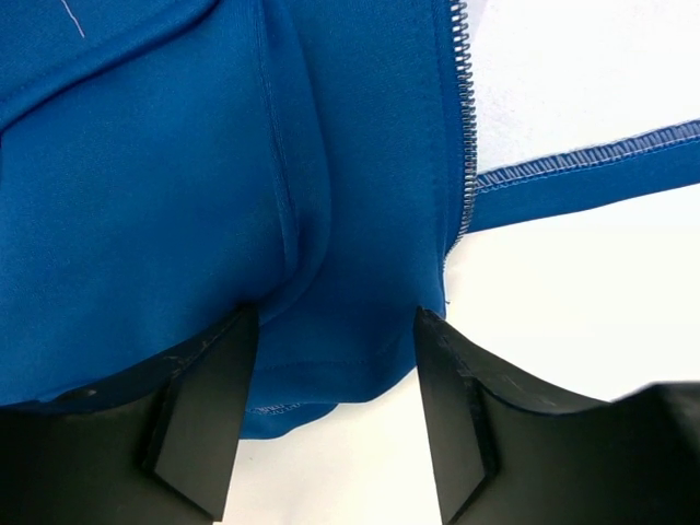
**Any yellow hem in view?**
no

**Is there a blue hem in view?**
yes

